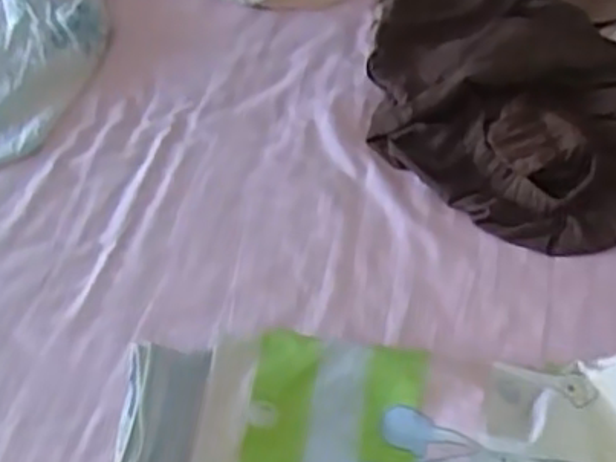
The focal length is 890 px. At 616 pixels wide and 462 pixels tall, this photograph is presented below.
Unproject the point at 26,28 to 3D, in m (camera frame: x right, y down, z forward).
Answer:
(-0.312, -0.225, 0.995)

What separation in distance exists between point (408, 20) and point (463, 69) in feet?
0.319

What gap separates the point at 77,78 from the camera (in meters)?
1.001

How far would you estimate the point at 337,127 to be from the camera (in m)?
0.951

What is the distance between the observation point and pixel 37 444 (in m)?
0.796

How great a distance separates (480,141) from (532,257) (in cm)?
12.7

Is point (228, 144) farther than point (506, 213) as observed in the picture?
Yes

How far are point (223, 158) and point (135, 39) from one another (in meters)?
0.197

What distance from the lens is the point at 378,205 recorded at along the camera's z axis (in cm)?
90.7

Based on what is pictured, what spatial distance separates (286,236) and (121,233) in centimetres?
16.5

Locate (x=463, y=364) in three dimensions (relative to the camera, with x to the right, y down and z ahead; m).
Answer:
(0.140, 0.120, 0.796)

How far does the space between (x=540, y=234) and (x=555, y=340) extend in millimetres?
111

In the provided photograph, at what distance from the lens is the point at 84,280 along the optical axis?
88.9 centimetres

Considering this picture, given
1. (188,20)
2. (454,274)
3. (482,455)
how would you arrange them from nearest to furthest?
(482,455)
(454,274)
(188,20)

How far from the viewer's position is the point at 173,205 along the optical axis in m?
0.928

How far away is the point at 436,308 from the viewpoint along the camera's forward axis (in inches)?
33.08

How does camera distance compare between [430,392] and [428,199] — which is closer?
[430,392]

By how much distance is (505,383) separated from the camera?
30.79 inches

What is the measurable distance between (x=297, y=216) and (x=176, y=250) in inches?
4.95

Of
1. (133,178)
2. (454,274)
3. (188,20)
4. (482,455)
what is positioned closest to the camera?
(482,455)

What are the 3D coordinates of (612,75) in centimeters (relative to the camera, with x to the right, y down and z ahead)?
(33.0, -16.8, 93.6)

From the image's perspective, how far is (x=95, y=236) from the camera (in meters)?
0.911
